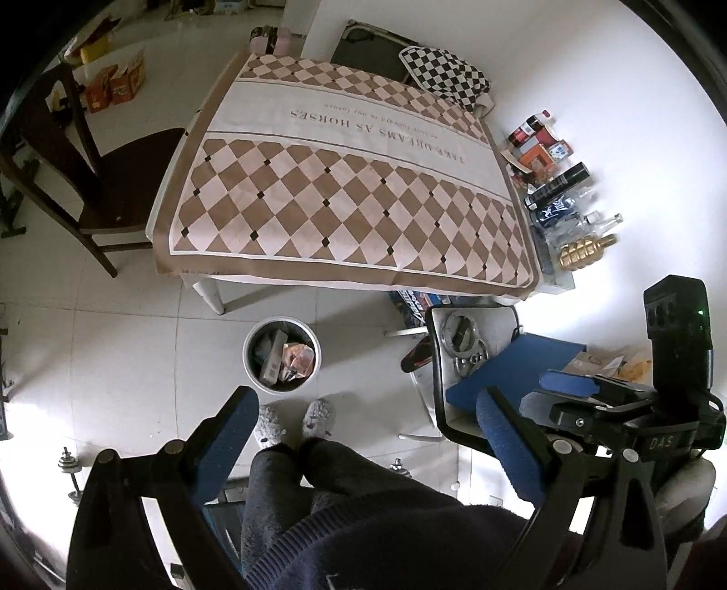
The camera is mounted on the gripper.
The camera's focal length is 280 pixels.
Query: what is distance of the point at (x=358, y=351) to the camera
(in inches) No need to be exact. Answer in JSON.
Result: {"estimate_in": 46}
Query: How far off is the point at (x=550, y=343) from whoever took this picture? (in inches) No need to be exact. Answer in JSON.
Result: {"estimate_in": 31}
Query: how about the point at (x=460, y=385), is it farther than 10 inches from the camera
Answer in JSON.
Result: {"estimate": true}
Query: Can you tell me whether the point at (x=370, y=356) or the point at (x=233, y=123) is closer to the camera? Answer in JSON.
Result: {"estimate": "point at (x=233, y=123)"}
